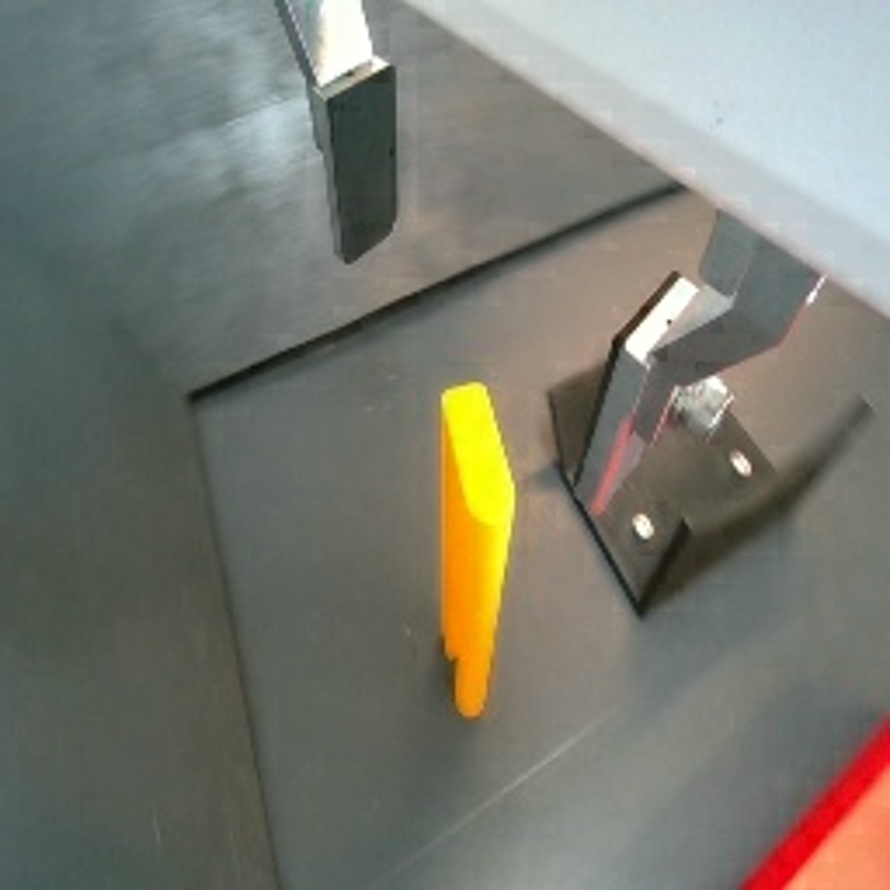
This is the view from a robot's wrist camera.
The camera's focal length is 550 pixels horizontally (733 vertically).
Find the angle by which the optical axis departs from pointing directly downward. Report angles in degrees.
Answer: 36
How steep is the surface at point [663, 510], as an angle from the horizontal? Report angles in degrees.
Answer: 1
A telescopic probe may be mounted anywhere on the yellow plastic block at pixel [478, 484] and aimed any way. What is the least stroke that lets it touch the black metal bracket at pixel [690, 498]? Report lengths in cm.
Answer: 8.8
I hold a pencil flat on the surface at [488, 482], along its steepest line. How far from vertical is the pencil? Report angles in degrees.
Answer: 89
